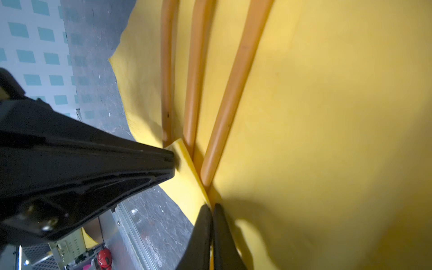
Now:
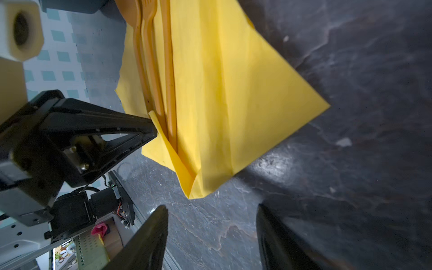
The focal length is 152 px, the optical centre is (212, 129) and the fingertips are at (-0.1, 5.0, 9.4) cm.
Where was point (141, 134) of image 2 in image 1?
[153, 177]
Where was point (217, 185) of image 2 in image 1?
out of view
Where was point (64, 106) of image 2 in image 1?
[8, 126]
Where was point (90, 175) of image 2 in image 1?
[59, 233]
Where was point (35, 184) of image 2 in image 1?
out of view
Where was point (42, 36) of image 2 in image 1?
out of view
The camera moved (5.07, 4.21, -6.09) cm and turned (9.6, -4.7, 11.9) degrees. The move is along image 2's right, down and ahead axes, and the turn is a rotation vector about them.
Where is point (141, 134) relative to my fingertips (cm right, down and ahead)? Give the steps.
Same point in image 1: (153, 177)
Lens distortion: small
With the camera's turn undone = (153, 177) rotated by (-9.6, 4.7, -11.9) degrees = (177, 216)
Disparity in y = 216 - 134 = 82 px
Pixels from centre = 216 - 129 = 87 px
Depth = (focal length × move down - pixels from centre × move ahead) / disparity = (152 × 4.21 - 87 × (-6.09)) / 82 = (639.92 - (-529.83)) / 82 = 1169.75 / 82 = 14.3 cm
Right of the camera = (x - centre x) × depth / focal length = (141 - 212) × 14.3 / 152 = -6.7 cm
Down from the camera = (y - centre y) × depth / focal length = (134 - 129) × 14.3 / 152 = 0.5 cm
From the fingertips = (right, down, depth) - fingertips = (-6.7, 0.5, 14.3) - (-0.1, 5.0, 9.4) = (-6.6, -4.5, 4.9) cm
Between the fingers? no
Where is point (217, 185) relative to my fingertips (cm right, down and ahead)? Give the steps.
Same point in image 1: out of view, so can't triangulate
Depth by eye ≈ 10.3 cm
Right of the camera ≈ 0.4 cm
Down from the camera ≈ 3.6 cm
From the fingertips = (right, down, depth) - fingertips = (0.4, 3.6, 10.3) - (-0.1, 5.0, 9.4) = (0.5, -1.4, 0.9) cm
Between the fingers? maybe
